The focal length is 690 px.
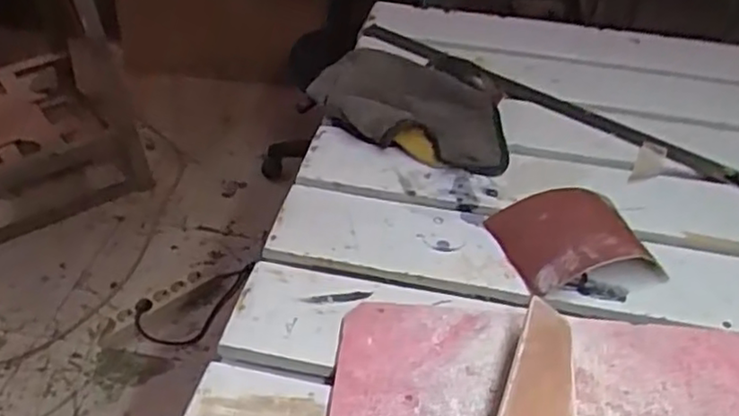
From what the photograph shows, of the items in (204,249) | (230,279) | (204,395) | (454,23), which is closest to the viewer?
(204,395)

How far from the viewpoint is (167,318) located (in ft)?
4.978

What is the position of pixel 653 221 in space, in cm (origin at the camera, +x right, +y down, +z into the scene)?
(25.7, 1.3, 62.5)

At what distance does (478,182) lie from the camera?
654 mm

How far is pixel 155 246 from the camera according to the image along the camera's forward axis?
1789 mm

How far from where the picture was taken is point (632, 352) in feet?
1.632

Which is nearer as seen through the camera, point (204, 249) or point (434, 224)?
point (434, 224)

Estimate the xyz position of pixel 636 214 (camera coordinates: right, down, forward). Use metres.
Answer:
(0.242, 0.006, 0.627)

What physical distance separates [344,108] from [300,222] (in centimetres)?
17.2

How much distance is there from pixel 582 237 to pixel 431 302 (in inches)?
5.59

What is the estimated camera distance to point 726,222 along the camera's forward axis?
2.053ft

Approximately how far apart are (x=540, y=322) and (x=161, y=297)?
4.065 ft

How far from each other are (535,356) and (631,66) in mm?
515

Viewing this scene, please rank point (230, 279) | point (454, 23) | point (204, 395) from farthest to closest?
point (230, 279) → point (454, 23) → point (204, 395)

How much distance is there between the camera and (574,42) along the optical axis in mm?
831

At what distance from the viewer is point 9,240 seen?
1765 millimetres

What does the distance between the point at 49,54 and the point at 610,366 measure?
1.998 meters

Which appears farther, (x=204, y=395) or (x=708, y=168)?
(x=708, y=168)

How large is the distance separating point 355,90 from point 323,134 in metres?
0.082

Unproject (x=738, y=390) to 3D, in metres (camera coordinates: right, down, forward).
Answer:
(0.255, 0.126, 0.478)

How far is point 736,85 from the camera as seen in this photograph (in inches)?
31.20

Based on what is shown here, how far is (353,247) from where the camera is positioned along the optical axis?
586 mm

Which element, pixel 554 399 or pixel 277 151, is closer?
pixel 554 399
